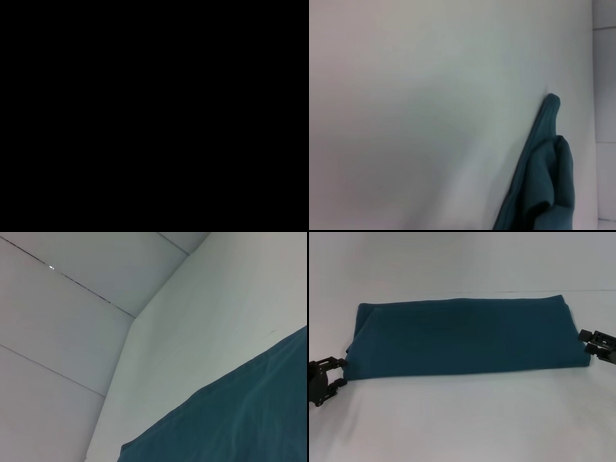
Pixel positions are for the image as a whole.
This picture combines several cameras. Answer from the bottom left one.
Give the 3D distance separating the wall at pixel (47, 355) and the surface at (118, 280). Don't use digits. thirty-eight centimetres
Guess how far the wall at pixel (47, 355) is from the lens. Don't use digits. one hundred eight centimetres
Please compare the surface at (118, 280) and the surface at (236, 258) and say which is nearer to the camera. the surface at (236, 258)
Out of the surface at (132, 306) and the surface at (173, 238), which is closer in? the surface at (173, 238)
Please report the distance between the lens and the surface at (89, 241). Don't use digits. one hundred twelve centimetres
The surface at (65, 239): more than 50 centimetres from the lens or not? Yes or no? yes
What's the z-distance of the surface at (218, 396) from the camera? Don't use digits. forty-seven centimetres
